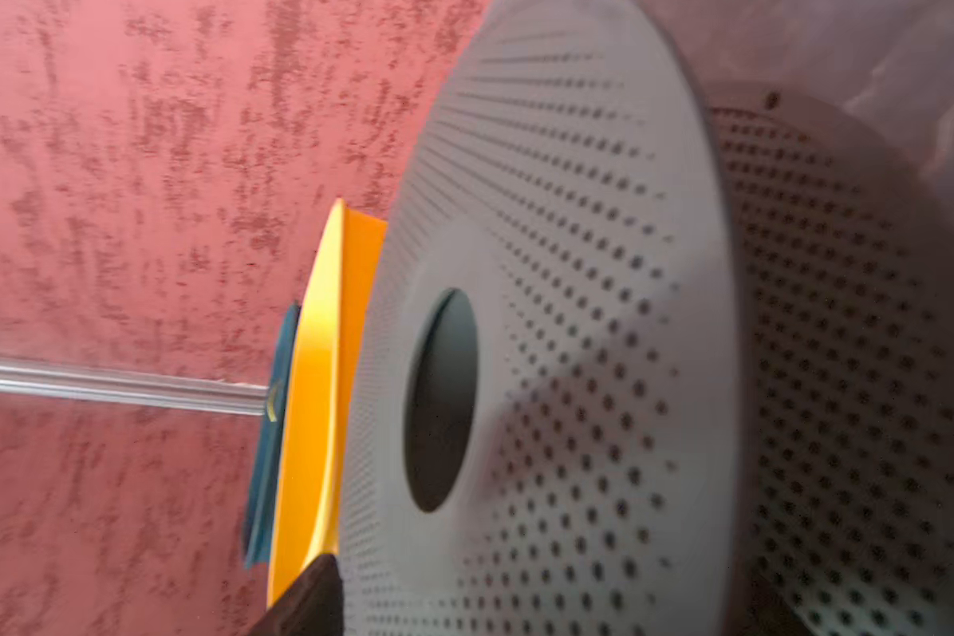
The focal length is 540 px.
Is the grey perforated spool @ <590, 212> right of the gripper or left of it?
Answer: right
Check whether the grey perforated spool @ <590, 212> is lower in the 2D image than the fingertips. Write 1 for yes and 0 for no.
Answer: 0
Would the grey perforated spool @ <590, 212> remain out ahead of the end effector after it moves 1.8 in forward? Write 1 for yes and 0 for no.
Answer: 0
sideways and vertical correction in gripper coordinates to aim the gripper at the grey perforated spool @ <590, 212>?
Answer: 0.5 in to the right / 2.2 in up
